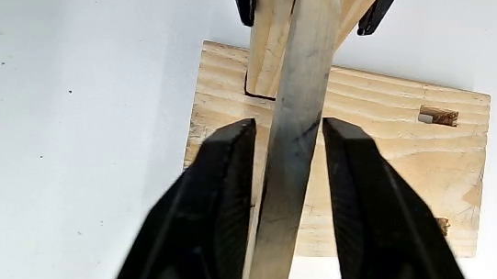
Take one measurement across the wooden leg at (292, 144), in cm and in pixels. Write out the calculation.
Real size ≈ 1.3 cm
Edges: (270, 140), (313, 148)
Size in the image = √((313 - 270)² + (148 - 140)²) = 44 px
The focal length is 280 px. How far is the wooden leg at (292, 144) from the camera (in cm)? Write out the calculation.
Depth = focal length · real size / size in the image = 280 · 1.3 / 44 = 8.3 cm
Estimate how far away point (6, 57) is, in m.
0.181
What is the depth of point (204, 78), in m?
0.185
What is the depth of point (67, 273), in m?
0.188
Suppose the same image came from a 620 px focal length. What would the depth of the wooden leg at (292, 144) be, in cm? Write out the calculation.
Depth = focal length · real size / size in the image = 620 · 1.3 / 44 = 18.3 cm
